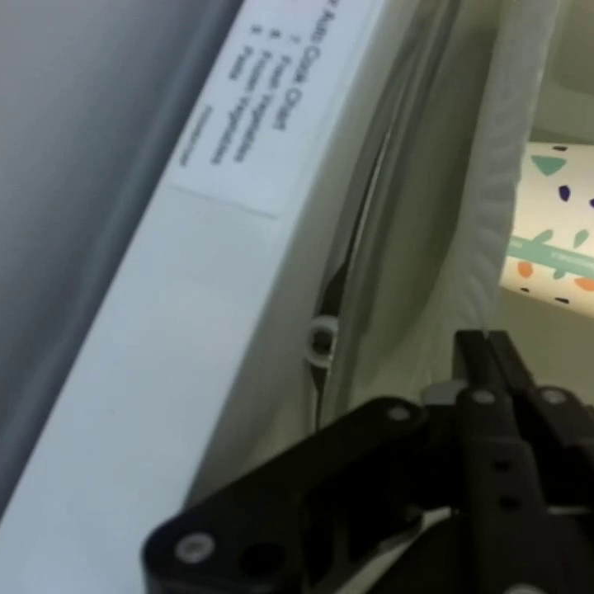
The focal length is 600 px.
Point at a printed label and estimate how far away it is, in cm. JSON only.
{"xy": [274, 89], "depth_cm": 12.1}
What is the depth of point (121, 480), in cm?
10.3
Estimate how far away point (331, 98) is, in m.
0.120
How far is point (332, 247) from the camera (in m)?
0.144
